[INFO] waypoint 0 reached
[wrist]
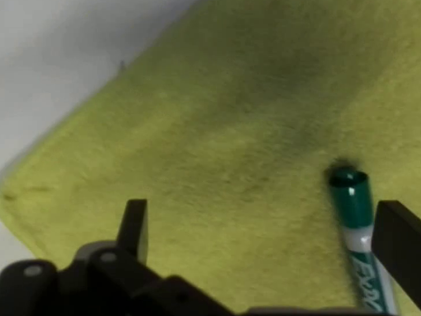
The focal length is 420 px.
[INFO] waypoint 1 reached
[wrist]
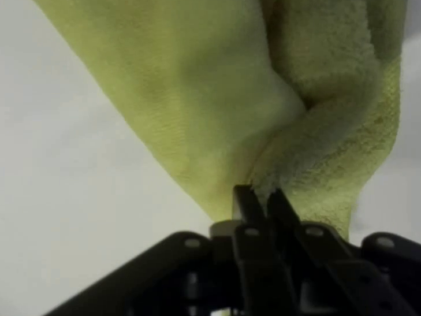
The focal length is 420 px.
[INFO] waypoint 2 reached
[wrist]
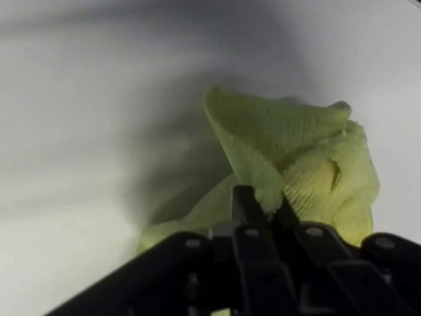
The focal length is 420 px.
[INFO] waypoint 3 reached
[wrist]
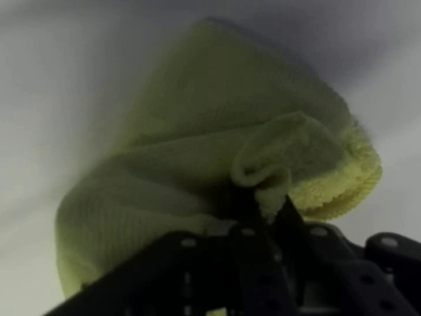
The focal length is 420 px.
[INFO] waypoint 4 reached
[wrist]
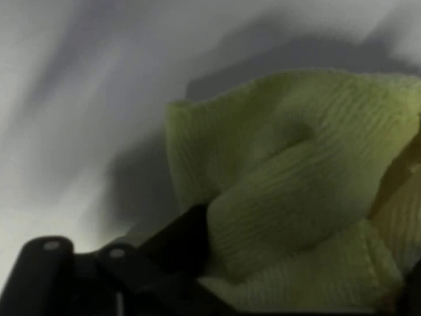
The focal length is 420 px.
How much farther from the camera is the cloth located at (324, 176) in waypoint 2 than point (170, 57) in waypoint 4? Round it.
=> 4 cm
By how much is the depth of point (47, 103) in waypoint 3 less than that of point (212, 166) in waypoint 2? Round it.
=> 7 cm
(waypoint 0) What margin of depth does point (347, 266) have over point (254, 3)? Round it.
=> 4 cm
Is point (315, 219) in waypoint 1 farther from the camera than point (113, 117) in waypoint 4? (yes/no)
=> yes
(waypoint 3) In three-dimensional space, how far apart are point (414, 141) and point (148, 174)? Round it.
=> 13 cm
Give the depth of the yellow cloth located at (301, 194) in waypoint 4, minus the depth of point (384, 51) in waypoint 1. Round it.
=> -5 cm
